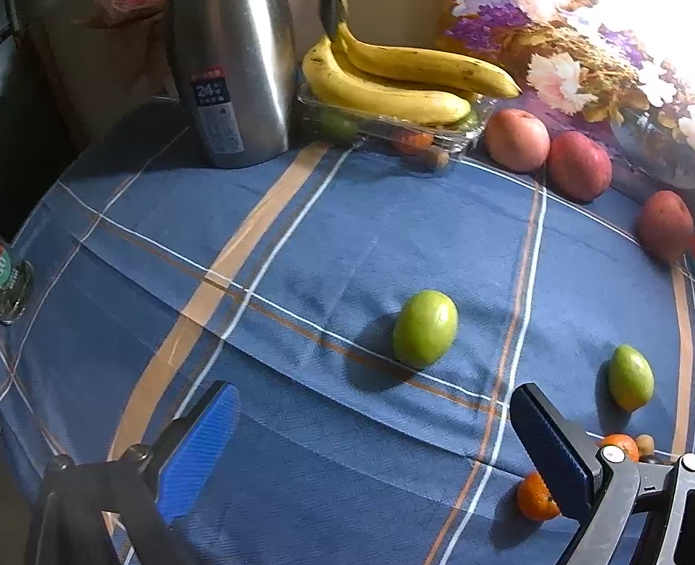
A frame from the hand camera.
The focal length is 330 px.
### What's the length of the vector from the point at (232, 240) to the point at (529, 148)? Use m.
About 0.295 metres.

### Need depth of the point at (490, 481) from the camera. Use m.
About 0.166 metres.

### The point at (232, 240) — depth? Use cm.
About 26.4 centimetres.

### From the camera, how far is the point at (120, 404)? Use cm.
About 19.4 centimetres.

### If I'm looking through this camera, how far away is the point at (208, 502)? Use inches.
About 6.4 inches.

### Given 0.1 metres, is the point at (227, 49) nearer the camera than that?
No.

